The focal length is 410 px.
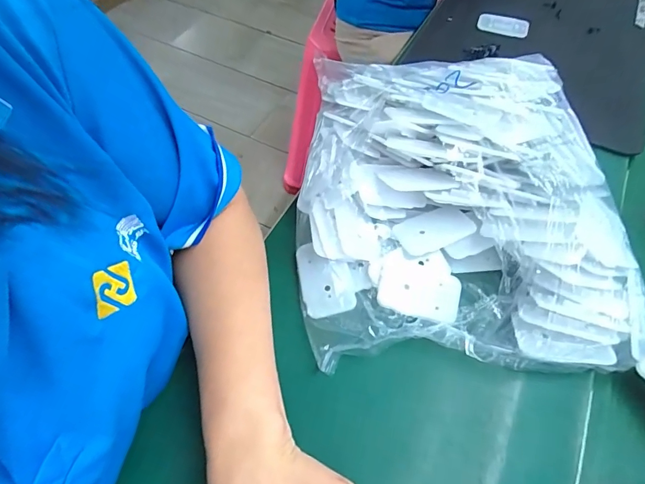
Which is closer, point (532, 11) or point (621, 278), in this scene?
point (621, 278)

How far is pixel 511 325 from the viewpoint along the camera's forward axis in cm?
33.1

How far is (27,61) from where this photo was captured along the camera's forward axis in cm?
16.4

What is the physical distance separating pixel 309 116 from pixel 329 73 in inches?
24.95

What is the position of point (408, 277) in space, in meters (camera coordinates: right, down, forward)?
(0.075, 0.030, 0.364)

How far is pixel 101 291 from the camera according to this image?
0.659ft

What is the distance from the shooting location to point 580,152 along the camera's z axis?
14.94 inches

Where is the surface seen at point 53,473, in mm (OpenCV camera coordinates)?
(-124, 106, 193)

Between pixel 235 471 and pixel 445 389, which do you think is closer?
pixel 235 471

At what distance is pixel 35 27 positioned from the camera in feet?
0.560

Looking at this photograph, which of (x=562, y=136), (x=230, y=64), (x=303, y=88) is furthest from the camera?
(x=230, y=64)

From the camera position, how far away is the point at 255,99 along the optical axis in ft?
5.424

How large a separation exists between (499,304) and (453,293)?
40 millimetres

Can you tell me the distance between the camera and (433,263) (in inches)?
14.71

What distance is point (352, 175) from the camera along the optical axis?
0.379m

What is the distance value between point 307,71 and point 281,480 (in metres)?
0.951

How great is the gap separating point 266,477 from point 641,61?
743 mm

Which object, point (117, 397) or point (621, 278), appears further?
point (621, 278)

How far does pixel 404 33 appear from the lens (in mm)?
746

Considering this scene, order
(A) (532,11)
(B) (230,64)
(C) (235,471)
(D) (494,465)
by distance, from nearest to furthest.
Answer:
(C) (235,471), (D) (494,465), (A) (532,11), (B) (230,64)

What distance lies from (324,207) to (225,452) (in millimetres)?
213

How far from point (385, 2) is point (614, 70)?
0.395 metres

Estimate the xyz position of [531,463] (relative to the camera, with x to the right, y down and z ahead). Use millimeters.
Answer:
(148, 156, 308)
